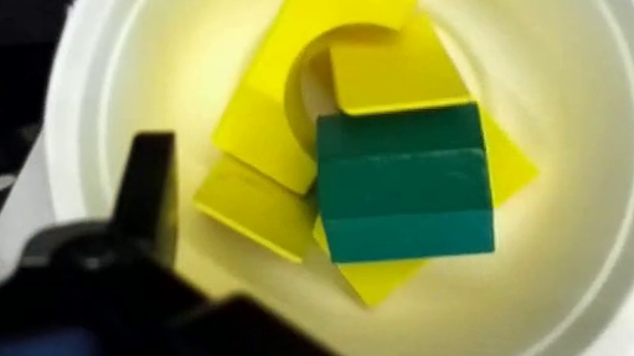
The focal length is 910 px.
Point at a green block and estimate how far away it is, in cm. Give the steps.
Location: (405, 173)
Opposite edges: (318, 191), (488, 177)
Apparent size = sqrt((488 - 318)^2 + (191 - 177)^2) = 171 px
Actual size: about 4.0 cm
Distance from the camera = focal length * actual size / apparent size = 910 * 4.0 / 171 = 21.3 cm
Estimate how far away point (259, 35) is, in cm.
26.2
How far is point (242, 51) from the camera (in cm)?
26.2
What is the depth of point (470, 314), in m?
0.242
